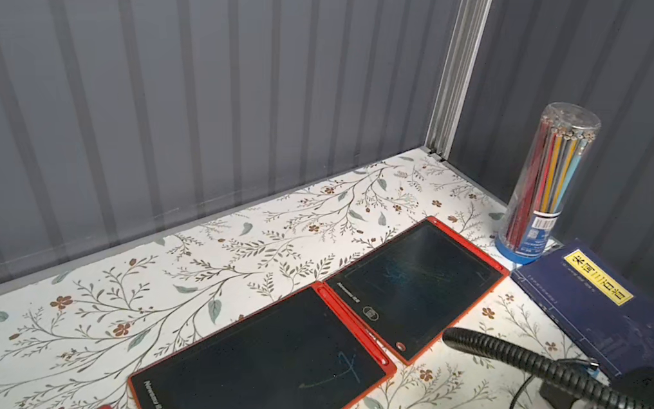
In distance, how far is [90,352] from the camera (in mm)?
434

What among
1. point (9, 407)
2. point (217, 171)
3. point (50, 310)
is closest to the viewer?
point (9, 407)

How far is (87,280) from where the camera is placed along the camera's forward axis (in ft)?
1.643

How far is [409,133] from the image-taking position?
2.691ft

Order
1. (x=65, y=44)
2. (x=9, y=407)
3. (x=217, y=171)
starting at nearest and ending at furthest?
1. (x=9, y=407)
2. (x=65, y=44)
3. (x=217, y=171)

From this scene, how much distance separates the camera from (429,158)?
0.790 m

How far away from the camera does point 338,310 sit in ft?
1.619

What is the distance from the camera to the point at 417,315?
19.56 inches

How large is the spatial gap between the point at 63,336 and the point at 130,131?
0.700 ft

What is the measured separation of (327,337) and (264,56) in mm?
334

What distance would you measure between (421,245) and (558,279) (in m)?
0.186

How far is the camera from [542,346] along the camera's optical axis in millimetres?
482

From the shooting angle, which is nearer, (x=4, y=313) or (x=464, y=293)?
(x=4, y=313)

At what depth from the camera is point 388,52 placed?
0.684 meters

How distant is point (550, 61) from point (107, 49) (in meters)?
0.596

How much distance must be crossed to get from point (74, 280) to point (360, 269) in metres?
0.321

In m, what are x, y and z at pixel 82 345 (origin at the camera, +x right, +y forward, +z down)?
(-0.234, 0.438, 0.129)

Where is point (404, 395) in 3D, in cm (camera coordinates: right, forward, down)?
(8.0, 42.4, 18.0)

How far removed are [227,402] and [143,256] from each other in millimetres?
216

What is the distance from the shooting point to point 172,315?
0.473 meters

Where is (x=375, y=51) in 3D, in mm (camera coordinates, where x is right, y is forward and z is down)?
(78, 667, -219)

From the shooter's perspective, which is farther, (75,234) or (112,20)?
(75,234)

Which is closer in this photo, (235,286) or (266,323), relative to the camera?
(266,323)
